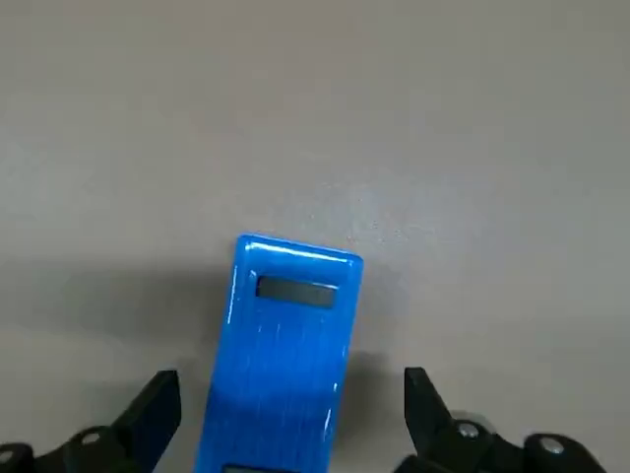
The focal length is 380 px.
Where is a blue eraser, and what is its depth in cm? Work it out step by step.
Pixel: (272, 408)
Edge pixels: (218, 352), (344, 375)
Size in pixels = sqrt((344 - 218)^2 + (375 - 352)^2) = 128 px
Actual size ≈ 5.0 cm
Distance from the camera = focal length * actual size / size in pixels = 380 * 5.0 / 128 = 14.8 cm
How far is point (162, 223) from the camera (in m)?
0.178
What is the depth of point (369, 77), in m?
0.185
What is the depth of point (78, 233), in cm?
17.6
